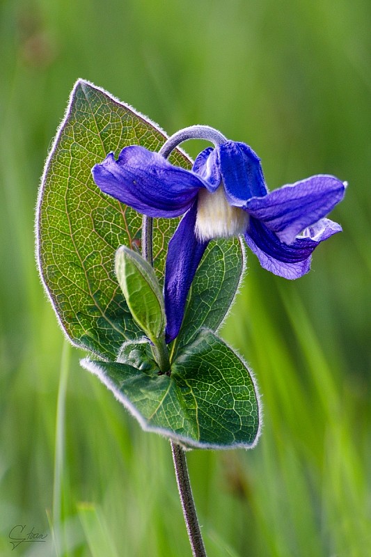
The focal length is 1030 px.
distance from camera to the curved flower petal @ (x=180, y=271)?
9.6 inches

Camera-to-green leaf @ (x=92, y=220) range?
10.6 inches

Tell me the distance between the green leaf @ (x=92, y=220) and the curved flower petal @ (x=180, y=271).
1.5 inches

Which one is closer to the lens, point (x=144, y=198) or point (x=99, y=122), in this image?
point (x=144, y=198)

need distance point (x=173, y=310) to point (x=99, y=122)
2.2 inches

Camera-to-point (x=173, y=310) range?
9.6 inches

